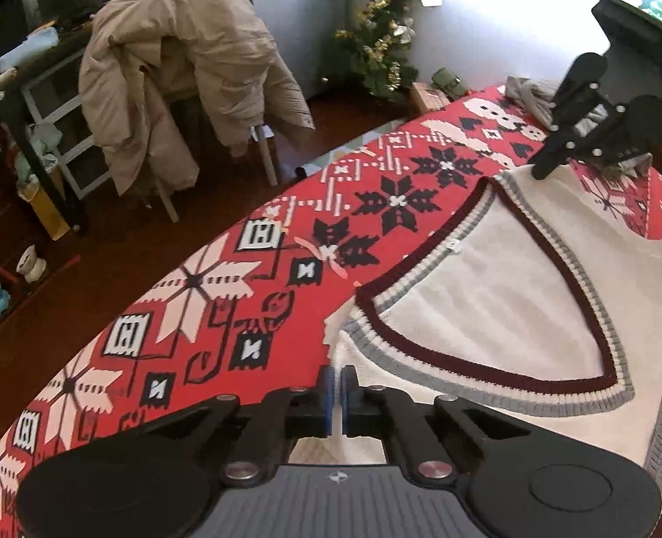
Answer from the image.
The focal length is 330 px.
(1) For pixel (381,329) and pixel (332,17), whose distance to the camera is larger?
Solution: pixel (332,17)
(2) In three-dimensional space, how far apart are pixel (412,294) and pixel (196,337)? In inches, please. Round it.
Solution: 6
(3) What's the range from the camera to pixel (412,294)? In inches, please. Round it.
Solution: 8
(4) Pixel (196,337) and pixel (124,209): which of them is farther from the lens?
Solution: pixel (124,209)
